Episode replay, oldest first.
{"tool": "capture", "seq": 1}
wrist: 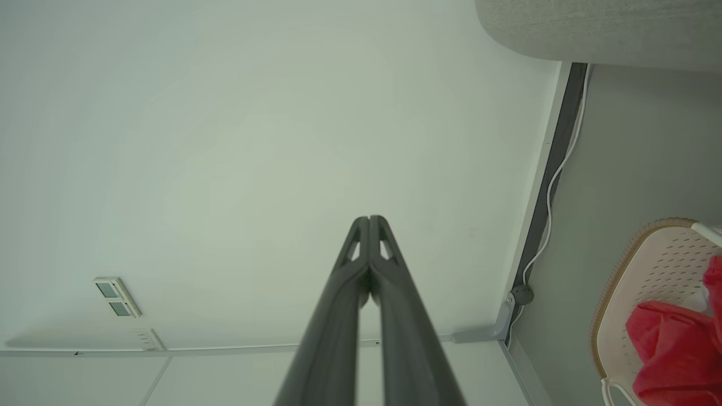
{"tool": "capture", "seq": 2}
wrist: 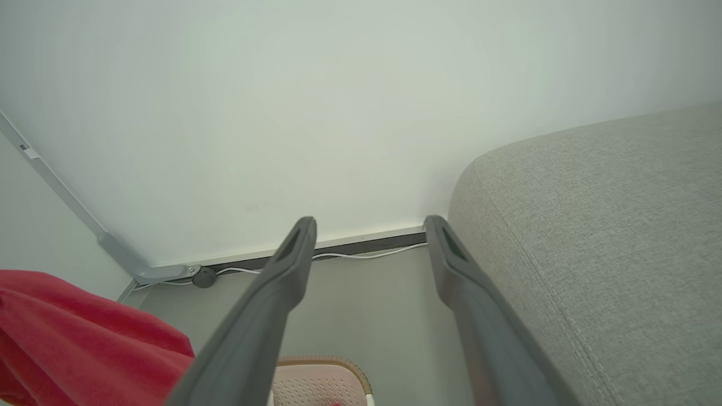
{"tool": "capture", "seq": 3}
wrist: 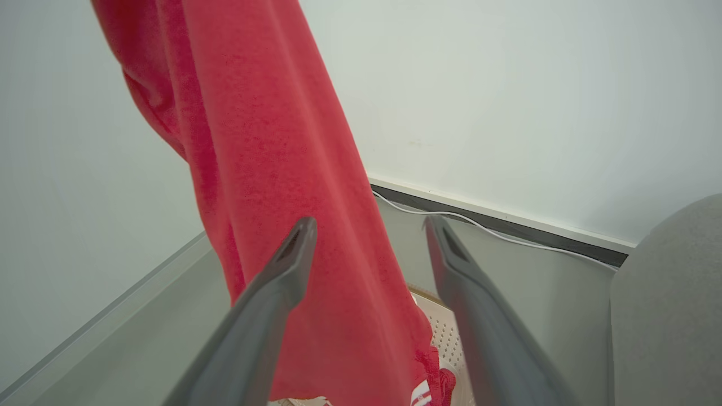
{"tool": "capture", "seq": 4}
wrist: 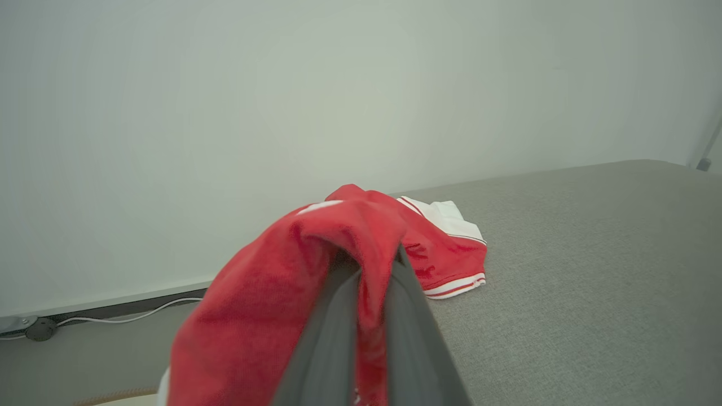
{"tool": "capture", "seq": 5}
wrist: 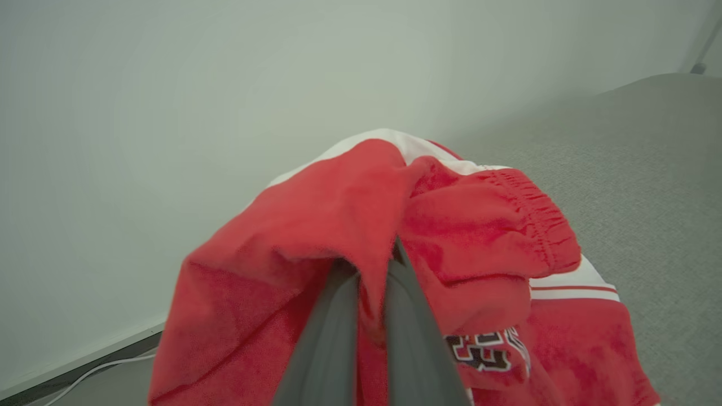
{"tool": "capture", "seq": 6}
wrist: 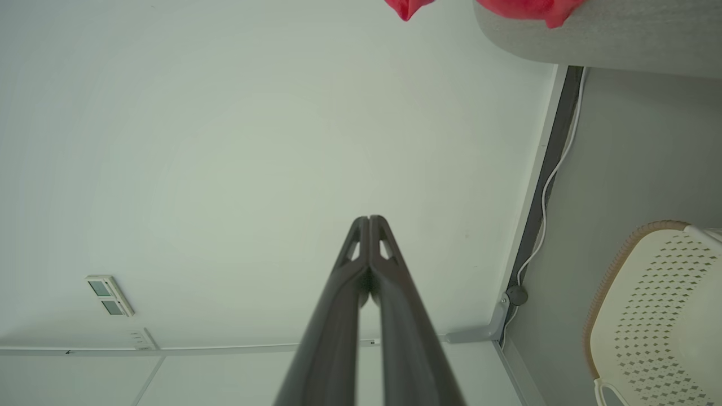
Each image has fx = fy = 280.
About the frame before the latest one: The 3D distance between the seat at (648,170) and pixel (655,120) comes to 116 mm.
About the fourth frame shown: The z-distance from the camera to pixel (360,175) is 685 mm.
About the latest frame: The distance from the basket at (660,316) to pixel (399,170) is 488 mm.
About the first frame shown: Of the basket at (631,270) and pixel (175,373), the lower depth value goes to the basket at (631,270).
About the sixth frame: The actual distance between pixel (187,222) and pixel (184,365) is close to 490 mm.
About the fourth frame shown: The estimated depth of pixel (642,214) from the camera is 328 mm.
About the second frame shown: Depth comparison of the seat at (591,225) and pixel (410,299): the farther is pixel (410,299).
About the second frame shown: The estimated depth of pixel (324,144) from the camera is 553 mm.
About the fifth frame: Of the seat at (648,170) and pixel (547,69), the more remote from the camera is pixel (547,69).
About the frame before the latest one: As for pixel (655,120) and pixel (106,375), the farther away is pixel (106,375).
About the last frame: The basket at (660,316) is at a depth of 376 mm.
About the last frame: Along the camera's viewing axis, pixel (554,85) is 551 mm out.
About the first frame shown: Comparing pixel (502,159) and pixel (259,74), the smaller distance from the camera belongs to pixel (259,74).
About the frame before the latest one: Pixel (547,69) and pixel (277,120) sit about 540 mm from each other.
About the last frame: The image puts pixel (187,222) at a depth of 665 mm.
